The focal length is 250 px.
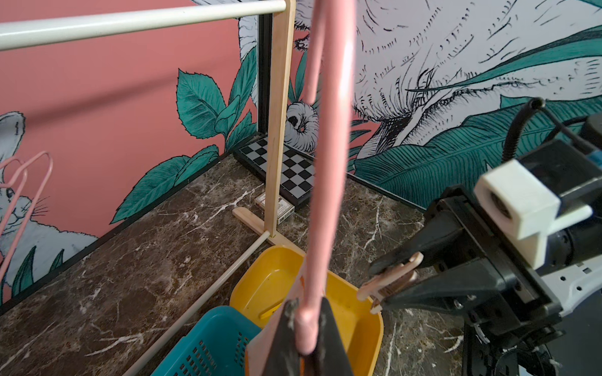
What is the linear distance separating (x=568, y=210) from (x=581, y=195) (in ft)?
0.046

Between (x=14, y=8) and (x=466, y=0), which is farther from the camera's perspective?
(x=466, y=0)

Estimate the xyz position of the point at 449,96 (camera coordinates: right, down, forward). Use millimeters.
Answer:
(359, -210, 598)

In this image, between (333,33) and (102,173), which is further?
(102,173)

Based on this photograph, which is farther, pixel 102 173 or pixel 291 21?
pixel 102 173

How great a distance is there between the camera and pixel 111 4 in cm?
42.9

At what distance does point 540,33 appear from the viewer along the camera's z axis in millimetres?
460

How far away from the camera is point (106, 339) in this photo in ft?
1.445

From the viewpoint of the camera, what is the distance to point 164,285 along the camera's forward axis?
51.0 centimetres

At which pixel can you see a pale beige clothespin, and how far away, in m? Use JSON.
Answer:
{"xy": [392, 280], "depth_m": 0.202}

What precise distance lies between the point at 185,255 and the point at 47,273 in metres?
0.264

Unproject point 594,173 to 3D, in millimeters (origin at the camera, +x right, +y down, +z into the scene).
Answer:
(145, -7, 125)

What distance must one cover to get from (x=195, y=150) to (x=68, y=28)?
599 mm

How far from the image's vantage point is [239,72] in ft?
2.488

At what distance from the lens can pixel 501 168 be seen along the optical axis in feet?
0.475

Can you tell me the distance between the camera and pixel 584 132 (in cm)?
18.2

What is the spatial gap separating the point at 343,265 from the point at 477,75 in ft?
1.626

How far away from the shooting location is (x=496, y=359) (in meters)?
0.471
